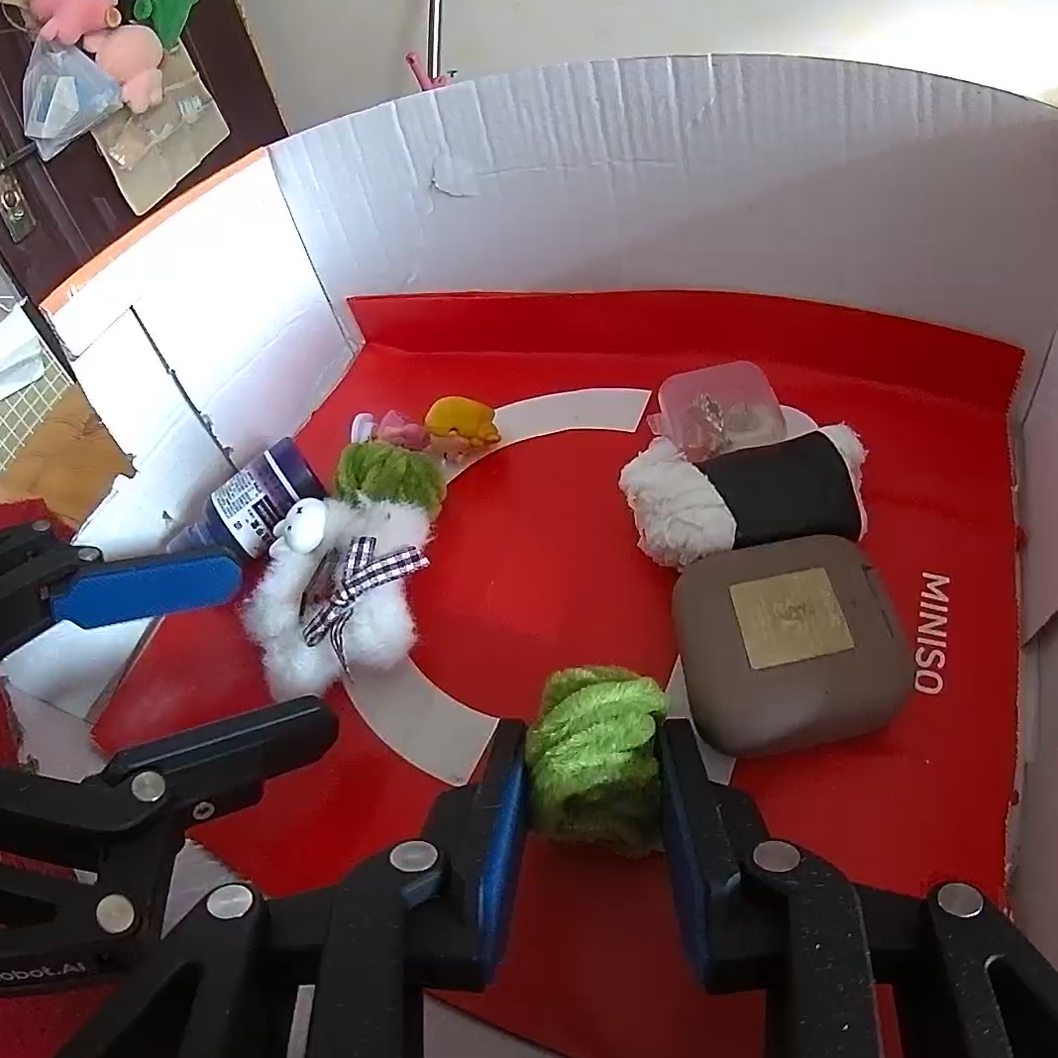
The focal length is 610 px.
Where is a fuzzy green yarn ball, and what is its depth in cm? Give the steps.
Pixel: (594, 770)
Edges: (524, 755), (658, 762)
Apparent span = √((658 − 524)² + (762 − 755)²) = 134 px
Physical span ≈ 2.3 cm
Distance = focal length × physical span / apparent span = 610 × 2.3 / 134 = 10.5 cm
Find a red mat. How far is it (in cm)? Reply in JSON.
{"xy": [555, 586], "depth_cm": 16.1}
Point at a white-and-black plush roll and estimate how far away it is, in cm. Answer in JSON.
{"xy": [753, 497], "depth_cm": 14.3}
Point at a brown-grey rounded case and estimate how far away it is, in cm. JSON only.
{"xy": [793, 646], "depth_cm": 11.7}
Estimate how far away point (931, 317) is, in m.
0.151
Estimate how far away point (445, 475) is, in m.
0.175
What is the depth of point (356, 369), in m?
0.239
